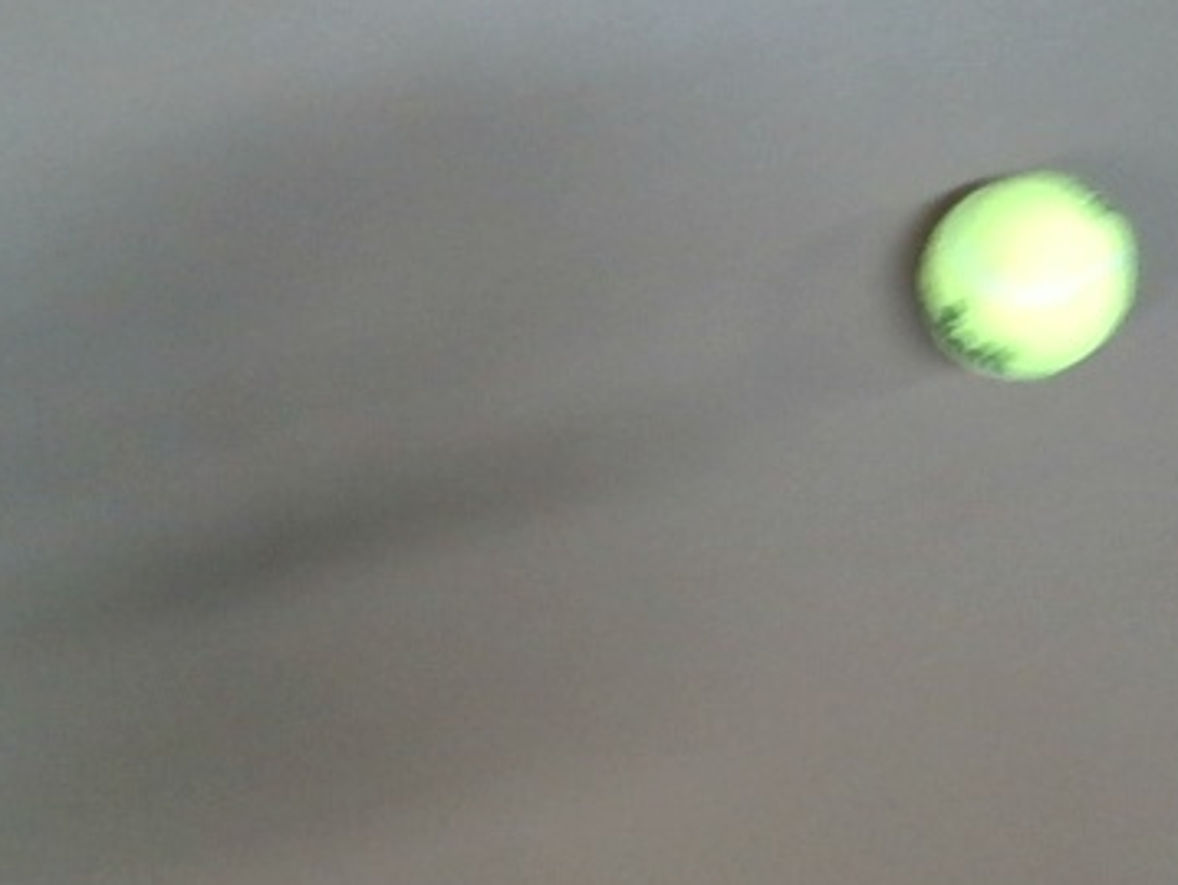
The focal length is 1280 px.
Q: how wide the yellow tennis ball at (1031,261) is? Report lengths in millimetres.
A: 70mm.
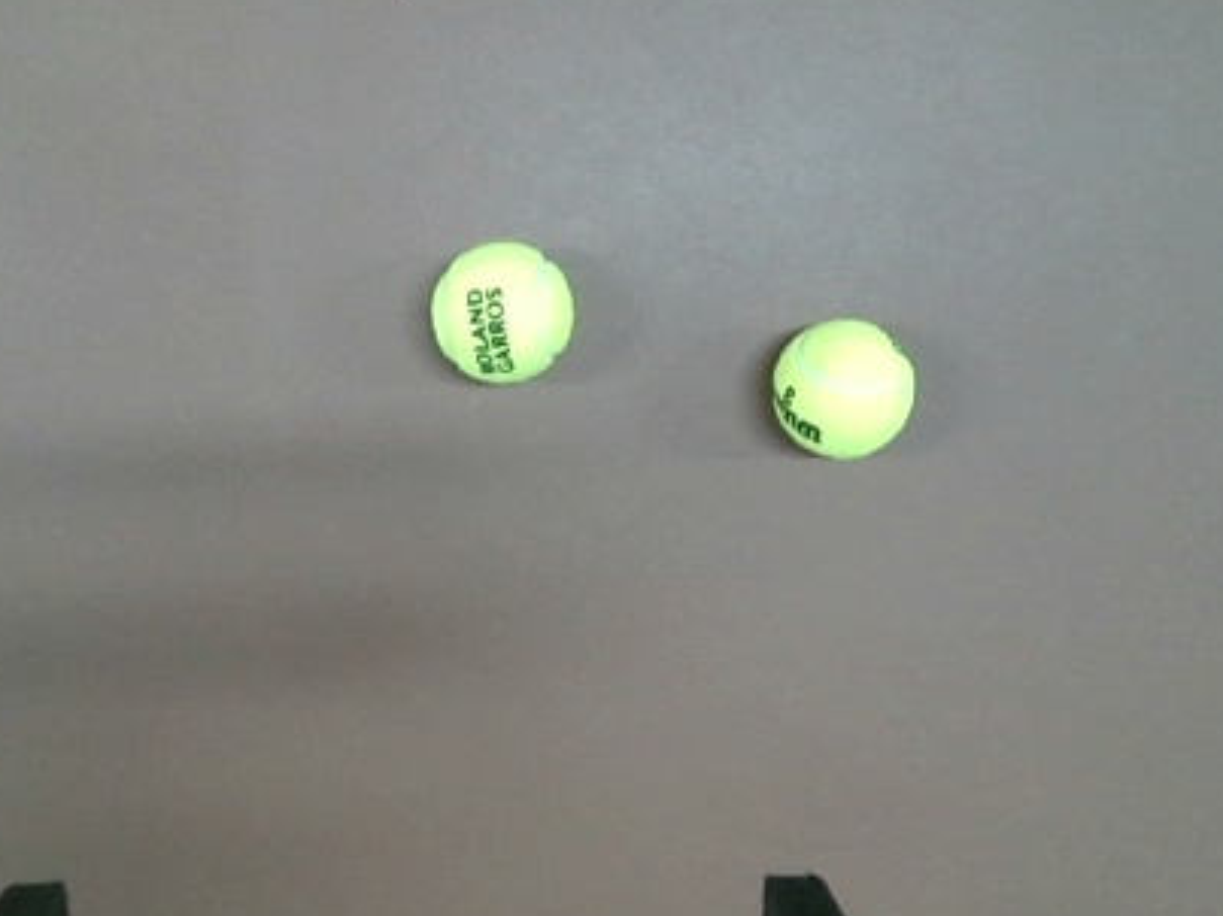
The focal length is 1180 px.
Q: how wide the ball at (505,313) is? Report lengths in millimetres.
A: 66mm.
